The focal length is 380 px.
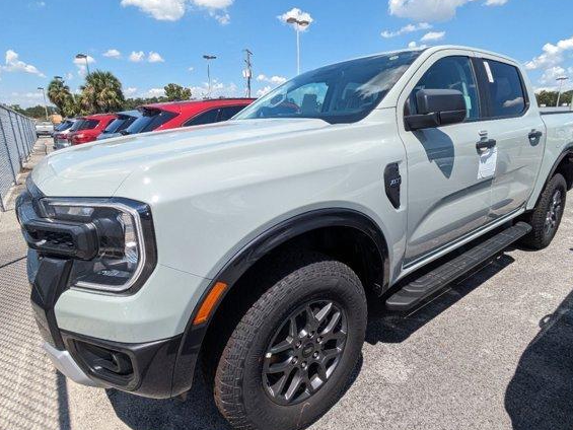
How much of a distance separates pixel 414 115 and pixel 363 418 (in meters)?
1.70

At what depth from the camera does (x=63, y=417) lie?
210 centimetres

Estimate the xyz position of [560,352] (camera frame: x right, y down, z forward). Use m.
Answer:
(1.80, 0.90, 2.49)

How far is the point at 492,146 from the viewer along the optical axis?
2.78 metres

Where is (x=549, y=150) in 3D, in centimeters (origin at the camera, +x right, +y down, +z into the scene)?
(256, -63, 369)

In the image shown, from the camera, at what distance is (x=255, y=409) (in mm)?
1689

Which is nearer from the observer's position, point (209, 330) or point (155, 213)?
point (155, 213)

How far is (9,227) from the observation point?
581cm

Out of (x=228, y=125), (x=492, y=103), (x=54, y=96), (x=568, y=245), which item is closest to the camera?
(x=228, y=125)

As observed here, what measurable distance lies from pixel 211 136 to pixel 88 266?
887 millimetres

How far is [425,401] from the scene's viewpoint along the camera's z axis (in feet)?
6.93

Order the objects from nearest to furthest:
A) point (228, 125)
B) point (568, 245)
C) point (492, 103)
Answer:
point (228, 125)
point (492, 103)
point (568, 245)

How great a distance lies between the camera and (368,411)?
6.78 feet

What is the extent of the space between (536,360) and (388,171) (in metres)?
1.62

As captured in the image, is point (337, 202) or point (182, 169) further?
point (337, 202)

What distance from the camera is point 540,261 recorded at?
13.1 ft

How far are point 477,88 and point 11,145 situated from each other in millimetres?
12731

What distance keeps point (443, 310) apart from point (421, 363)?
0.76m

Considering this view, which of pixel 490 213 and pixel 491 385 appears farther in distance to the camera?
pixel 490 213

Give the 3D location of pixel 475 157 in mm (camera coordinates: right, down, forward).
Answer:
(1302, -396, 2614)

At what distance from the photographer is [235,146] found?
1607 millimetres

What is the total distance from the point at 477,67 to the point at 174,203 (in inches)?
109

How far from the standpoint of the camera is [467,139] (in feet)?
8.31
